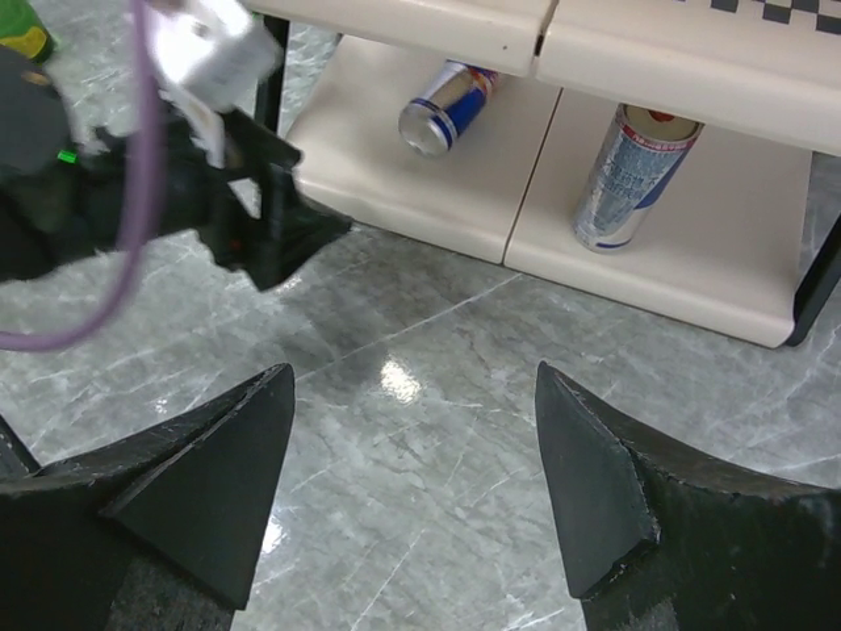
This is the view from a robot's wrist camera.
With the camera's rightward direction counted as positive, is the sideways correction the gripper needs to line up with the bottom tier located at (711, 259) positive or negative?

Positive

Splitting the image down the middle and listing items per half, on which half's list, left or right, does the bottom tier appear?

Right

